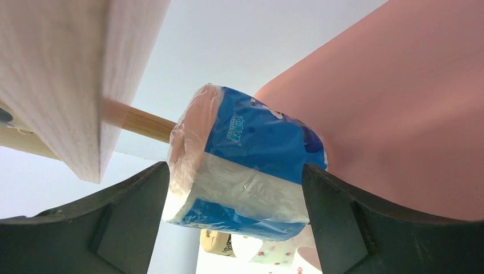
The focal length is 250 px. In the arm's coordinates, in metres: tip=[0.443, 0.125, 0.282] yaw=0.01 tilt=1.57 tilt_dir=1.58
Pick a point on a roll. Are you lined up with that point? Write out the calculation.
Roll: pixel (242, 148)
Spot straight below the gripper: (235, 166)
Gap right in the image ≈ 0.013 m
Gap up in the image ≈ 0.005 m
Image right, in the arm's axes = (cos(yaw), sin(yaw)) = (cos(0.01), sin(0.01)) = (1.000, 0.010)
Image up, in the arm's axes = (-sin(yaw), cos(yaw)) = (-0.010, 1.000)
Move = gap right * image right + gap up * image up = 0.013 * (1.000, 0.010) + 0.005 * (-0.010, 1.000) = (0.013, 0.005) m
New position = tip + move = (0.443, 0.125) + (0.013, 0.005) = (0.456, 0.130) m
Length of the move = sqrt(0.013^2 + 0.005^2) = 0.014 m
Lined up (within 0.02 m)? 0.014 < 0.02, so yes
